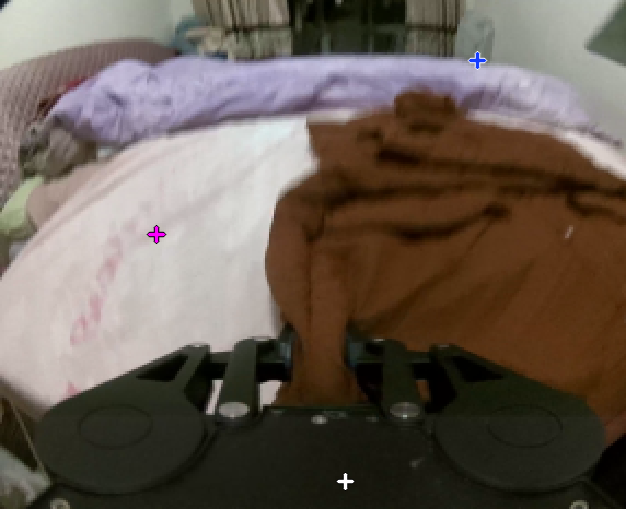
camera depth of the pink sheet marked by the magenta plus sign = 0.285 m.
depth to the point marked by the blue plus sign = 1.892 m.
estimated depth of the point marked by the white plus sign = 0.040 m.
